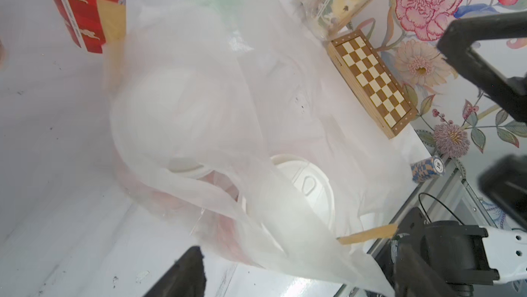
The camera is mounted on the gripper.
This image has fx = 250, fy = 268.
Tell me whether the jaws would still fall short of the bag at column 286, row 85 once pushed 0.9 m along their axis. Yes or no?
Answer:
No
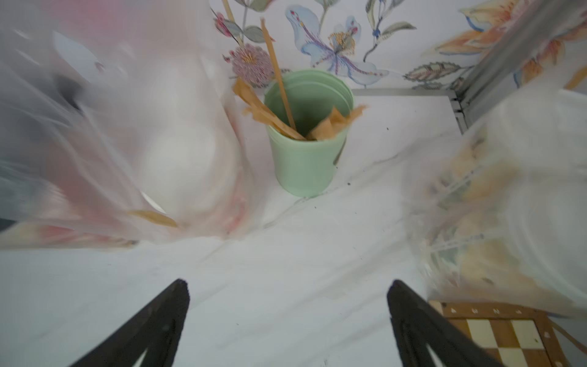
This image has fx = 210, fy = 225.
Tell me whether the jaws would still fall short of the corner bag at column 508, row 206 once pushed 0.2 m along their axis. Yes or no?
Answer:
No
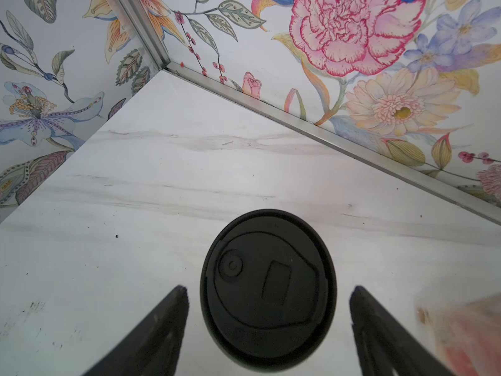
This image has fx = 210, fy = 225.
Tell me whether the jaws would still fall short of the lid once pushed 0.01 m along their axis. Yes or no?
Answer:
Yes
